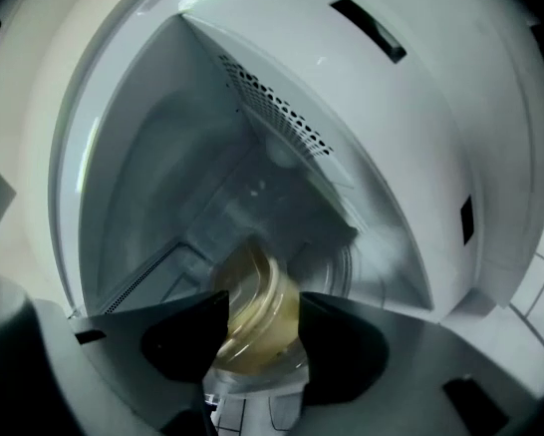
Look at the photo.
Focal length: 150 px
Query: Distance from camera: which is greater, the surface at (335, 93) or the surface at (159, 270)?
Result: surface at (159, 270)
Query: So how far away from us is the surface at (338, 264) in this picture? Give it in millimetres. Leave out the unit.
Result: 148
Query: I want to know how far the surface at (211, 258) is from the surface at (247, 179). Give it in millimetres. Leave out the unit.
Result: 213
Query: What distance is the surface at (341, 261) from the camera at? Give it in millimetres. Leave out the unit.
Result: 149
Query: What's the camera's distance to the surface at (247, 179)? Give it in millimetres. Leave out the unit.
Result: 273
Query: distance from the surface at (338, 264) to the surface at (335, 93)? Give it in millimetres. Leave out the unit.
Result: 152
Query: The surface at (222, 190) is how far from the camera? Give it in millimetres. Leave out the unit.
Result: 284
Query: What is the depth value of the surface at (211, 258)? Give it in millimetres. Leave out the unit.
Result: 344
